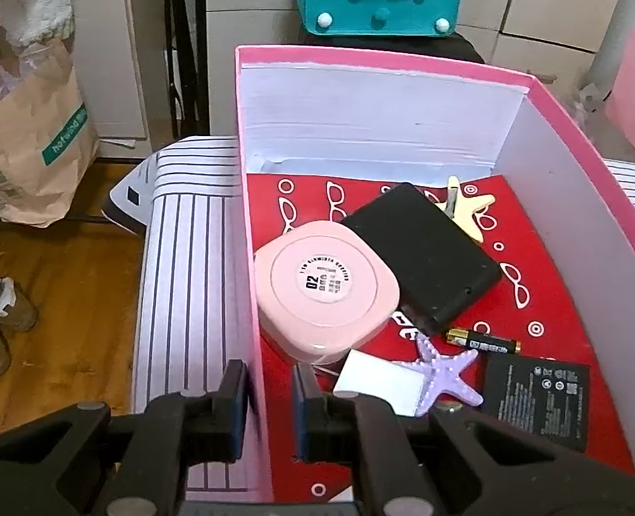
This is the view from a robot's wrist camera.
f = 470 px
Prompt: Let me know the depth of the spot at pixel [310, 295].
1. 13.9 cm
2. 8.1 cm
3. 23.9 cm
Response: 3. 23.9 cm

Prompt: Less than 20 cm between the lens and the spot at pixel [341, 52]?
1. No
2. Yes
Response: 1. No

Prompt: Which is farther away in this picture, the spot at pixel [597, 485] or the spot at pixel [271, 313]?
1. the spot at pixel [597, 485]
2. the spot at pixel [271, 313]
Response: 2. the spot at pixel [271, 313]

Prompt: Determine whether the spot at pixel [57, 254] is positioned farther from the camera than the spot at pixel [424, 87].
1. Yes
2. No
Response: 1. Yes

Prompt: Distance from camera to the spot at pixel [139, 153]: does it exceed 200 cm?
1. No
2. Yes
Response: 1. No

